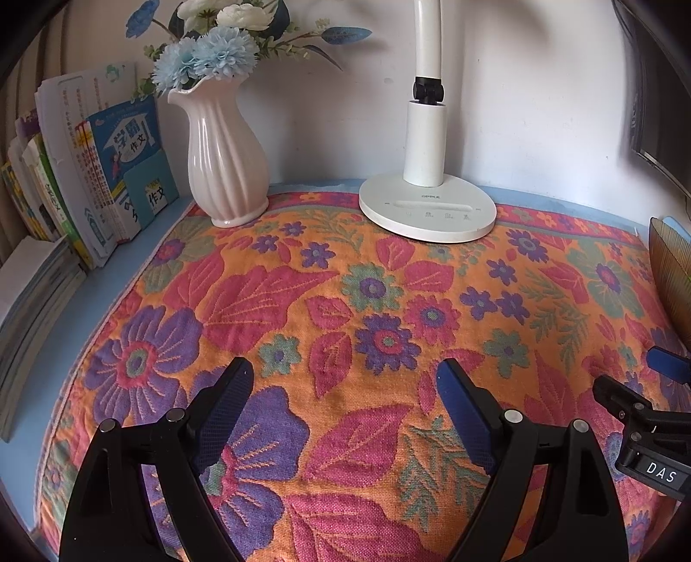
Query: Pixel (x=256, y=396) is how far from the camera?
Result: 13.1 centimeters
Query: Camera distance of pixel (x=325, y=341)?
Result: 15.7 centimeters
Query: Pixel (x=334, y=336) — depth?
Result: 16.0 centimeters
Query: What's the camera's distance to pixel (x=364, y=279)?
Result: 19.5 centimeters
